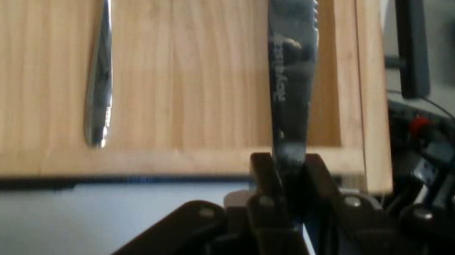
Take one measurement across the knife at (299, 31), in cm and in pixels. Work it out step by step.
Real size ≈ 1.4 cm
Edge pixels: (268, 31), (317, 31)
Size in pixels = 317 - 268 = 49 px
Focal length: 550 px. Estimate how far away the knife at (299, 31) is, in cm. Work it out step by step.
Distance from the camera = focal length × real size / size in pixels = 550 × 1.4 / 49 = 15.7 cm
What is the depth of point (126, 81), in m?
0.437
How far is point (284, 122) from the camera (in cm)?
16.7
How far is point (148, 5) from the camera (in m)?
0.449
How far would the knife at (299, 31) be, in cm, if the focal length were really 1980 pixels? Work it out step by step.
Distance from the camera = focal length × real size / size in pixels = 1980 × 1.4 / 49 = 56.6 cm
